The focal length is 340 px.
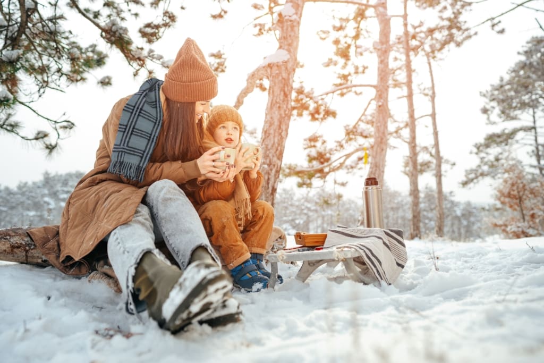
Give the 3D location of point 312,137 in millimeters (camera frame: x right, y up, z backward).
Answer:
(1083, 1175, -9125)

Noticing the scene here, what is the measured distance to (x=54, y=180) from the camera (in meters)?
46.3

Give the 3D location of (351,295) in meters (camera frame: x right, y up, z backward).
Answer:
(0.38, -0.54, -1.62)

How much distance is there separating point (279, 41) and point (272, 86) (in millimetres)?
631

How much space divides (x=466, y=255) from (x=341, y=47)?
22.5 ft

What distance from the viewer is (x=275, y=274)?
2.14 meters

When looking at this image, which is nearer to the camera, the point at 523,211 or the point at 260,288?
the point at 260,288

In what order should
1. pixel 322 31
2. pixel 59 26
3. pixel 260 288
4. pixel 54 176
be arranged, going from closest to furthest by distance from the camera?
pixel 260 288, pixel 59 26, pixel 322 31, pixel 54 176

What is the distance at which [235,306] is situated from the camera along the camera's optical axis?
1.27m

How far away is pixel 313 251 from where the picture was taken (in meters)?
2.00

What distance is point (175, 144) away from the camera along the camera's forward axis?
206 centimetres

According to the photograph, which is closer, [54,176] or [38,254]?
[38,254]

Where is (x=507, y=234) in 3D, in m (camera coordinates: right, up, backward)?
(9.34, -2.09, -13.61)

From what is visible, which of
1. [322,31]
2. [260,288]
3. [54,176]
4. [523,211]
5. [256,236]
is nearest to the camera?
[260,288]

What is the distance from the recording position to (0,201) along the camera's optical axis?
41469 millimetres

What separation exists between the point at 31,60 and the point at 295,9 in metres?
4.02

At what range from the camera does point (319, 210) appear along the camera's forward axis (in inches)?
2090

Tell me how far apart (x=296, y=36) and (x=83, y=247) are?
11.8 ft

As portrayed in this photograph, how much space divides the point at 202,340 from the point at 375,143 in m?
6.63

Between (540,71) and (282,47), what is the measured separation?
49.0 feet

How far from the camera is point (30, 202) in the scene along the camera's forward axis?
43812mm

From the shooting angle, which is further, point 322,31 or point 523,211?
point 523,211

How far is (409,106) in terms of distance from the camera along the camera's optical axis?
11.0 metres
